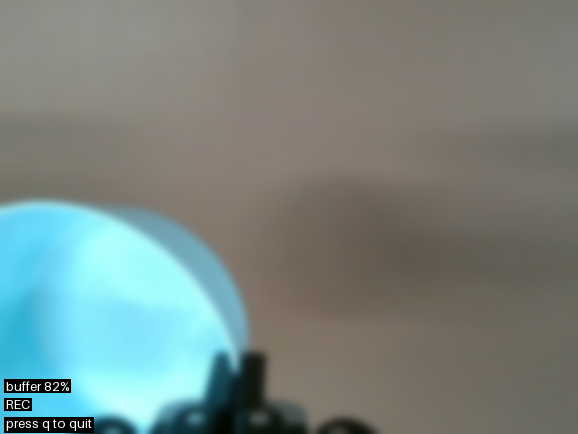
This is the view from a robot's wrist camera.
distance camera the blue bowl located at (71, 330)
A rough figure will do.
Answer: 20 cm
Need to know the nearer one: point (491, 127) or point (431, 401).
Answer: Point (491, 127)
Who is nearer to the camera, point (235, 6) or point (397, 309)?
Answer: Point (235, 6)
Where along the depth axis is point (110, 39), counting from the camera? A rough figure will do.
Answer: 38 cm
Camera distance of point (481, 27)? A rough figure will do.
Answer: 35 cm
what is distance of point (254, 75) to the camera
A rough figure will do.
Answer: 38 cm
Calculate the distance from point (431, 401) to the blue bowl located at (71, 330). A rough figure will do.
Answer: 35 cm
